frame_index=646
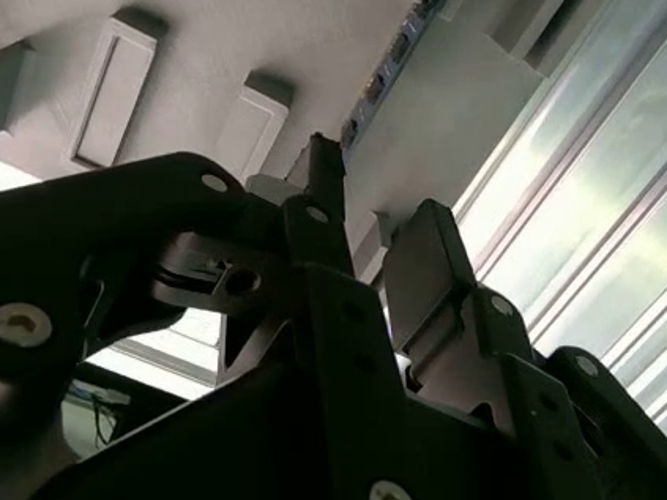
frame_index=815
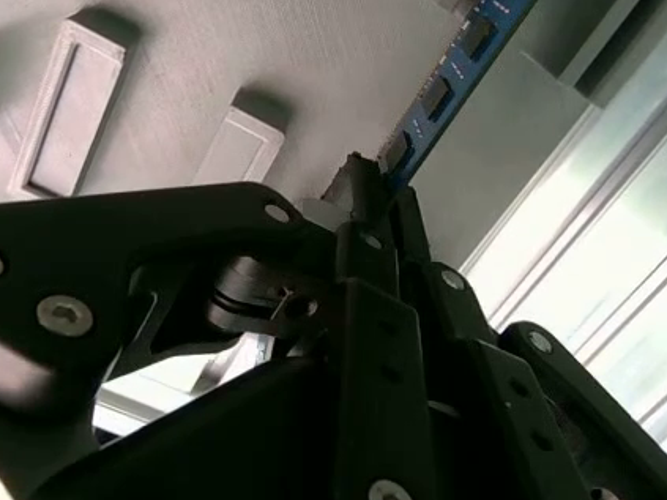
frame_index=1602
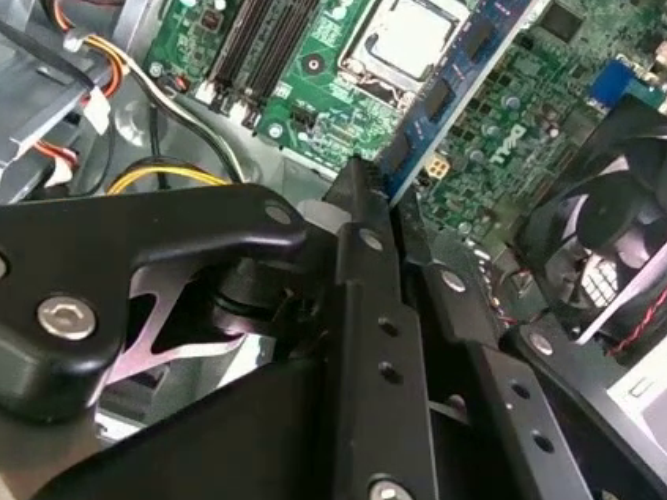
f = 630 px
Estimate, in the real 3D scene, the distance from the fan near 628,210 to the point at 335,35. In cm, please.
16.9 cm.
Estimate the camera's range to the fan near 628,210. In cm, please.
26.5 cm.
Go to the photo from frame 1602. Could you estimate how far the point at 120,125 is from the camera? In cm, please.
35.9 cm.
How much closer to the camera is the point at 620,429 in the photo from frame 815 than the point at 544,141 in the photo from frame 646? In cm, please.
12.6 cm.
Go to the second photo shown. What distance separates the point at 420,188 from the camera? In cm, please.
19.4 cm.
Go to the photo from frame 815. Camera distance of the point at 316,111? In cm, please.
18.1 cm.
